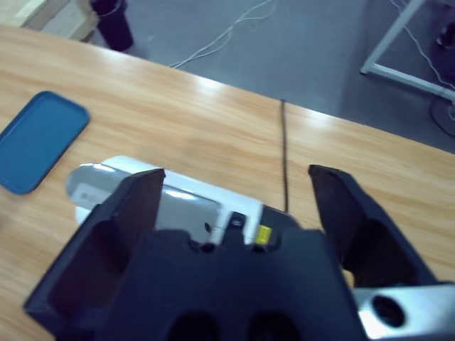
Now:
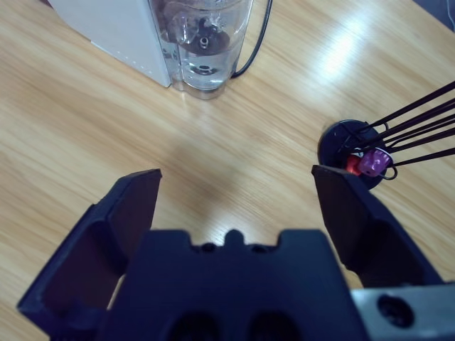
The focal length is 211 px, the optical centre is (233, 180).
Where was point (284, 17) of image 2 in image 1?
[297, 188]
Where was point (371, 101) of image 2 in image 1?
hidden
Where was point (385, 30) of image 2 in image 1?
[374, 171]
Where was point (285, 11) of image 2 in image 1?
[296, 183]
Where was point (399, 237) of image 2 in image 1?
on the gripper
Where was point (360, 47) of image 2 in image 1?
hidden
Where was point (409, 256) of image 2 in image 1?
on the gripper
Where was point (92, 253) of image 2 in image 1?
on the gripper
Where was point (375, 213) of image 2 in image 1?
on the gripper
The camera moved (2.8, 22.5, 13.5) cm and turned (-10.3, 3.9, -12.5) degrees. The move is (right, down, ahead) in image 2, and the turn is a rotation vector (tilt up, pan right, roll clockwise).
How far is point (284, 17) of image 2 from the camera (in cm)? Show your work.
In image 1: (297, 188)
Lens distortion: small
Without the rotation = (297, 188) rotated by (10.3, -3.9, 12.5) degrees = (283, 162)
Disparity in y = 162 - 17 = 145 px
Pixels from centre = 162 - 180 = -18 px
Depth = (focal length · move down - pixels from centre · move ahead) / disparity = (211 · 22.5 - (-18) · 13.5) / 145 = (4747.5 - (-243)) / 145 = 4990.5 / 145 = 34.4 cm
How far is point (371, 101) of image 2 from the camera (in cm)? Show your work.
In image 1: hidden, so can't triangulate
Depth by eye ≈ 34.2 cm
